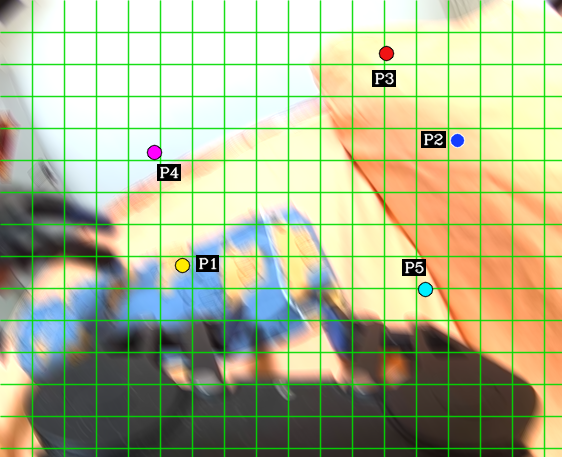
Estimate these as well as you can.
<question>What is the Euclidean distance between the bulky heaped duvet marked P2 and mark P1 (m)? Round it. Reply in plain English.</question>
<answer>As the crow flies, the bulky heaped duvet marked P2 to mark P1 is 0.27 m.</answer>
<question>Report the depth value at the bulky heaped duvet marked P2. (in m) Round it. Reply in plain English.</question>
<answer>From the viewpoint of this photo, the bulky heaped duvet marked P2 is 0.11 m away.</answer>
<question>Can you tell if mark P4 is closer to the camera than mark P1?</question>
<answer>no</answer>
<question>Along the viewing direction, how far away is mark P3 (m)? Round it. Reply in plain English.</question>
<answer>In this image, the depth of mark P3 is roughly 0.19 m.</answer>
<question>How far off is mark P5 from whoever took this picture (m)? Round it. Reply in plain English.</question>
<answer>From the lens, mark P5 is about 0.14 m away.</answer>
